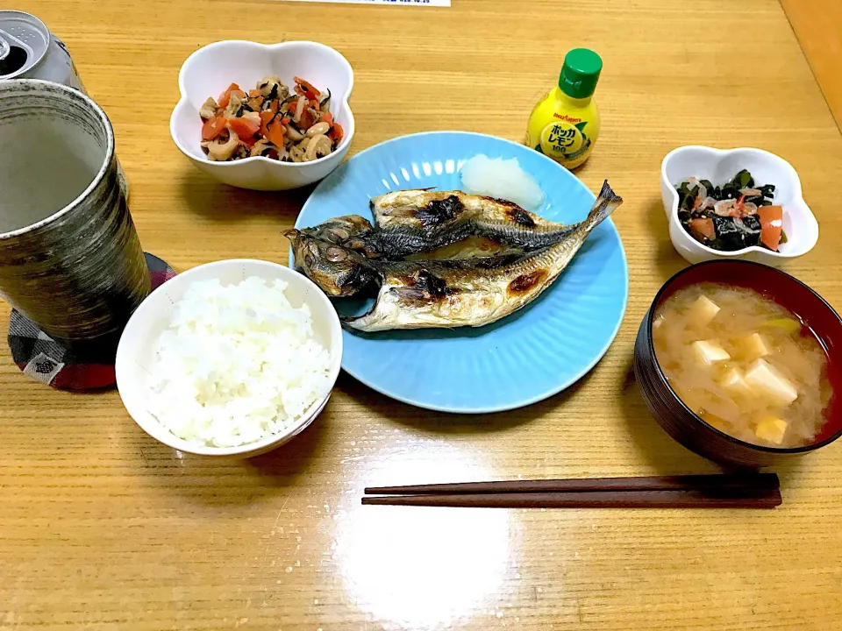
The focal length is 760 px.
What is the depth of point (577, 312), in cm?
46.4
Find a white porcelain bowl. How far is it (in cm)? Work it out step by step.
Location: (159, 322)
Endpoints: (117, 379), (332, 308)
Size in pixels = √((332 - 117)² + (379 - 308)²) = 226 px
Physical size ≈ 11.6 cm
Depth = focal length × physical size / size in pixels = 760 × 11.6 / 226 = 39.0 cm
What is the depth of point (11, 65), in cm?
42.1
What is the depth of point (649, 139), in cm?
57.8
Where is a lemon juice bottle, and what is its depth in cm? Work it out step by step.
Location: (568, 112)
Endpoints: (554, 159), (587, 48)
Size in pixels = √((587 - 554)² + (159 - 48)²) = 116 px
Physical size ≈ 7.9 cm
Depth = focal length × physical size / size in pixels = 760 × 7.9 / 116 = 51.8 cm
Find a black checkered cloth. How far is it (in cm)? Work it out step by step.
Location: (76, 354)
Endpoints: (25, 373), (174, 273)
Size in pixels = √((174 - 25)² + (373 - 273)²) = 179 px
Physical size ≈ 10.2 cm
Depth = focal length × physical size / size in pixels = 760 × 10.2 / 179 = 43.3 cm
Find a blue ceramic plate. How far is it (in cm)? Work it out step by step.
Location: (506, 342)
Endpoints: (351, 158), (574, 381)
Size in pixels = √((574 - 351)² + (381 - 158)²) = 315 px
Physical size ≈ 18.9 cm
Depth = focal length × physical size / size in pixels = 760 × 18.9 / 315 = 45.6 cm
